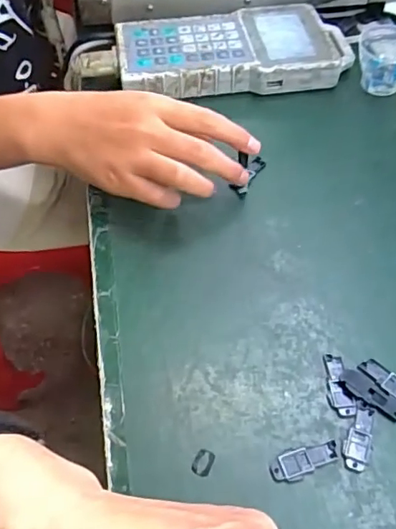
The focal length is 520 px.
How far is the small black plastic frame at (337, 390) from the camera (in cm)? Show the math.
Opposite edges: (326, 353), (347, 417)
Real size: about 4.2 cm
Size in the image = sqrt((347 - 326)^2 + (417 - 353)^2) = 67 px
Depth = focal length * real size / size in the image = 520 * 4.2 / 67 = 32.6 cm
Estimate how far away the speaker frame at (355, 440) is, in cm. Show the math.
Opposite edges: (364, 408), (351, 470)
Real size: about 3.7 cm
Size in the image = sqrt((364 - 351)^2 + (470 - 408)^2) = 63 px
Depth = focal length * real size / size in the image = 520 * 3.7 / 63 = 30.5 cm
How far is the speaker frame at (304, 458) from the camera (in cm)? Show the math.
Opposite edges: (269, 471), (337, 454)
Real size: about 4.0 cm
Size in the image = sqrt((337 - 269)^2 + (471 - 454)^2) = 70 px
Depth = focal length * real size / size in the image = 520 * 4.0 / 70 = 29.7 cm
